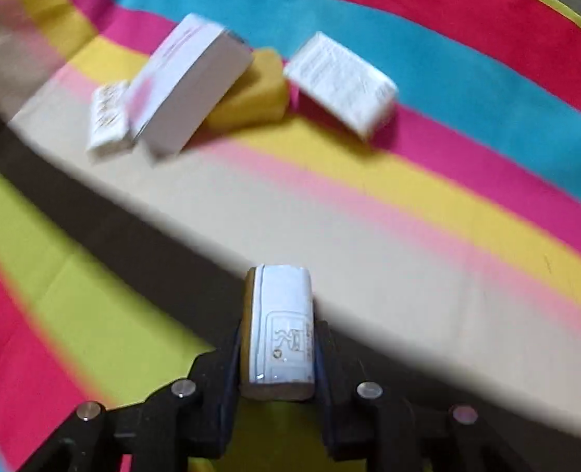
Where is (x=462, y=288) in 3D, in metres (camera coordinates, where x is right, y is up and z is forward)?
(0.083, -0.024, 0.138)

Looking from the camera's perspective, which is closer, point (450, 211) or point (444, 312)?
point (444, 312)

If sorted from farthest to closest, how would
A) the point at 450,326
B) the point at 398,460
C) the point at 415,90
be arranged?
the point at 415,90 > the point at 450,326 > the point at 398,460

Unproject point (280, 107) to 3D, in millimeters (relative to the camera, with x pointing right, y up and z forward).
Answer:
(-7, 91, 215)

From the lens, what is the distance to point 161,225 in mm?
153

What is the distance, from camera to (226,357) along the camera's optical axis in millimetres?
94

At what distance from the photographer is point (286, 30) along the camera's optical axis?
0.230 metres

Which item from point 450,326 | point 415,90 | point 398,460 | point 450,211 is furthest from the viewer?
point 415,90

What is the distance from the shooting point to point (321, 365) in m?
0.093

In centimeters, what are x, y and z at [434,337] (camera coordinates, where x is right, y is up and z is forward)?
(6.1, -4.2, 12.2)

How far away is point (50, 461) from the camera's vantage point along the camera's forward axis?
0.044 m

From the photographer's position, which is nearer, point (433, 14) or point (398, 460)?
point (398, 460)

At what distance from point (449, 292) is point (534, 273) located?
0.069 m

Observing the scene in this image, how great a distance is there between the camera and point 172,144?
194mm

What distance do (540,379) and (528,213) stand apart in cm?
12.2

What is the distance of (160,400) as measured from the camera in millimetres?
69

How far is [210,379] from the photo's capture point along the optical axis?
83 mm

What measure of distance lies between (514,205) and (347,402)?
0.191 metres

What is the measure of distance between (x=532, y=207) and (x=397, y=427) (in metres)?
0.209

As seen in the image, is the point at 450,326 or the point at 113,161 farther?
the point at 113,161

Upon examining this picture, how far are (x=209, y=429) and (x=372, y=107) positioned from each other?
0.191 meters

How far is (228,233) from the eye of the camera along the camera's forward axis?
152 millimetres

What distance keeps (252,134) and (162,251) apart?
0.108 meters
